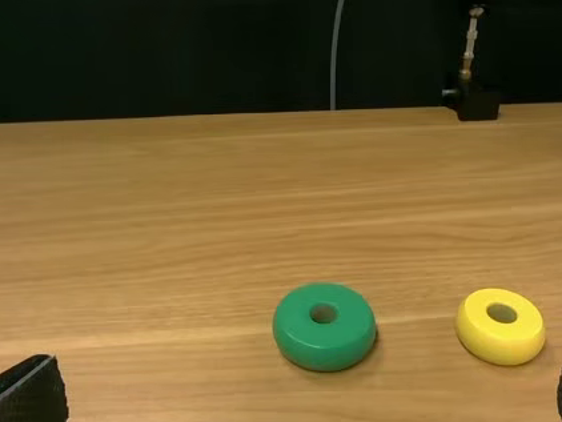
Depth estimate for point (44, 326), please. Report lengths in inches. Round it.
13
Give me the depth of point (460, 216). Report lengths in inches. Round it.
16
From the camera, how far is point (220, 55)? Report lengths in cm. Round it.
66
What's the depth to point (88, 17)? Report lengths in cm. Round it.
62
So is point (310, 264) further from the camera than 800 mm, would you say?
No
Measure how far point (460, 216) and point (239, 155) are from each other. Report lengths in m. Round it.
0.22
